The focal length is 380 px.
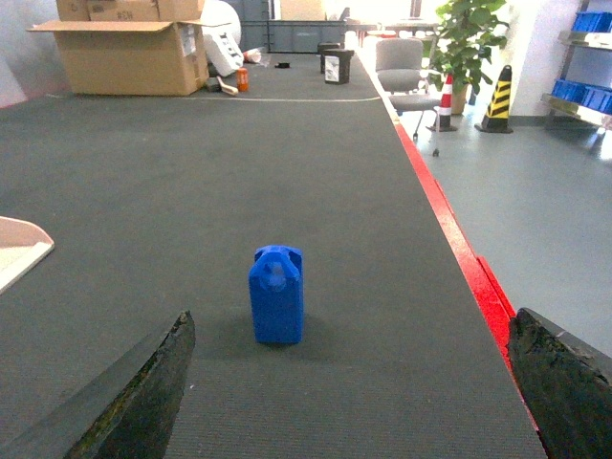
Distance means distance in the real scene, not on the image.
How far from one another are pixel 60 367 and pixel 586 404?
412mm

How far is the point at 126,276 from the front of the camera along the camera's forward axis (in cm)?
47.6

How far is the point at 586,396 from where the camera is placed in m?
0.074

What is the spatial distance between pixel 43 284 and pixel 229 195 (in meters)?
0.319

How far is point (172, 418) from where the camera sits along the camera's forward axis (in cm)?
8.6

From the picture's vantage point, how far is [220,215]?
62.2 centimetres

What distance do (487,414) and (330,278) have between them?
0.222 m

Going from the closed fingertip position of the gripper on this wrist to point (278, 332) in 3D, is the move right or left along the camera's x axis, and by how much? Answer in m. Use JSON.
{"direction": "left", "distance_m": 0.042}

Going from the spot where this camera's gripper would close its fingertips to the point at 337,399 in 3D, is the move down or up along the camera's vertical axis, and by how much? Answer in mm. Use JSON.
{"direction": "down", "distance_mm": 116}

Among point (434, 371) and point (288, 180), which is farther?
point (288, 180)

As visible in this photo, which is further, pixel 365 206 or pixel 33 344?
pixel 365 206

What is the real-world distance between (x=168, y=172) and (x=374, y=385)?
634 mm

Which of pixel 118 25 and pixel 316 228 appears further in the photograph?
pixel 118 25

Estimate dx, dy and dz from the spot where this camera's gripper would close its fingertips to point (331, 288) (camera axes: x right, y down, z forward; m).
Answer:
(0.013, 0.038, 0.353)

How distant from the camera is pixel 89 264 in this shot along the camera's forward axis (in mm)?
499

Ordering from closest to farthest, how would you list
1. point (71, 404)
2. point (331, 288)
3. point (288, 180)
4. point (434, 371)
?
point (71, 404) < point (434, 371) < point (331, 288) < point (288, 180)

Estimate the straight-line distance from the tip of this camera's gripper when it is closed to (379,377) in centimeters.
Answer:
26.8

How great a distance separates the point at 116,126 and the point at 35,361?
0.886m

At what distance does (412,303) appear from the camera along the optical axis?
0.430m

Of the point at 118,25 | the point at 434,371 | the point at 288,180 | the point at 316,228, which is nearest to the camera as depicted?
the point at 434,371

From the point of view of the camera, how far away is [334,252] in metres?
0.522

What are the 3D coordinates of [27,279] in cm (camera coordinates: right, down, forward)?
(-35.6, 5.3, 47.0)

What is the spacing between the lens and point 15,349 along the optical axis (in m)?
0.373

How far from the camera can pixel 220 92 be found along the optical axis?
1.507m

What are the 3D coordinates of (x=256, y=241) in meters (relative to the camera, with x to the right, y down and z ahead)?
(-0.081, 0.006, 0.551)

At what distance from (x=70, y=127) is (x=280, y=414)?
3.631ft

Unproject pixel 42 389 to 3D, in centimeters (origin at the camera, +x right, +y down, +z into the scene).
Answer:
(-23.8, 13.4, 33.2)
